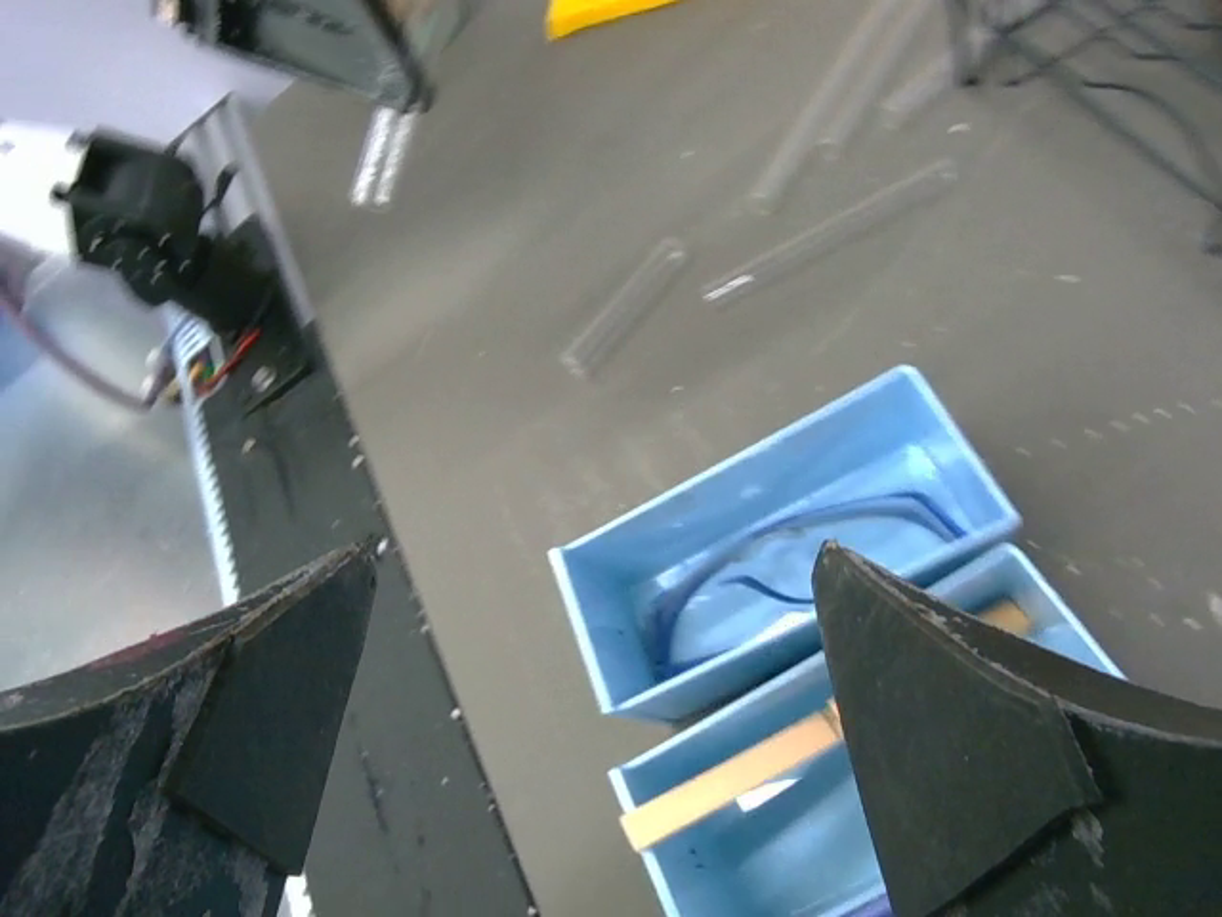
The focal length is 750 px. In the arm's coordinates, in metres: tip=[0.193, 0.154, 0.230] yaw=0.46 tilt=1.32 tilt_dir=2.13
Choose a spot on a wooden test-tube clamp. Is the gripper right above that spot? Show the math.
Wooden test-tube clamp: at (787, 749)
Going straight down, the gripper lands at: (766, 692)
Gap right in the image ≈ 0.011 m
Gap up in the image ≈ -0.025 m
Image right, in the arm's axes = (cos(yaw), sin(yaw)) = (cos(0.46), sin(0.46)) = (0.896, 0.444)
Image up, in the arm's axes = (-sin(yaw), cos(yaw)) = (-0.444, 0.896)
Move = gap right × image right + gap up × image up = 0.011 × (0.896, 0.444) + (-0.025) × (-0.444, 0.896) = (0.021, -0.018) m
Goal = tip + move = (0.193, 0.154) + (0.021, -0.018) = (0.214, 0.136) m
Length of the move = √(0.021² + (-0.018)²) = 0.028 m
Lined up (within 0.02 m)? 0.028 ≥ 0.02, so no
